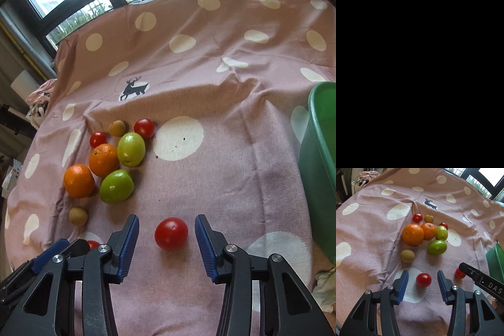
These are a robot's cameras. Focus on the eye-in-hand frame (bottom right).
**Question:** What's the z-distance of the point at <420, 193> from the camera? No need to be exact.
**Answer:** 32 centimeters

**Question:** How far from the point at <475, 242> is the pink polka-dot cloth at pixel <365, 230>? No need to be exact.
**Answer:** 33 centimeters

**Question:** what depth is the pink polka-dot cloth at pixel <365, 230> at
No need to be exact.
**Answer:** 15 centimeters

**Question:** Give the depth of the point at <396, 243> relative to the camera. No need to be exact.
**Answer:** 14 centimeters

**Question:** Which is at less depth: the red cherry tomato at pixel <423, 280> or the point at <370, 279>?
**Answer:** the point at <370, 279>

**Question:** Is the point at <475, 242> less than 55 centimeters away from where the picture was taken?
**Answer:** yes

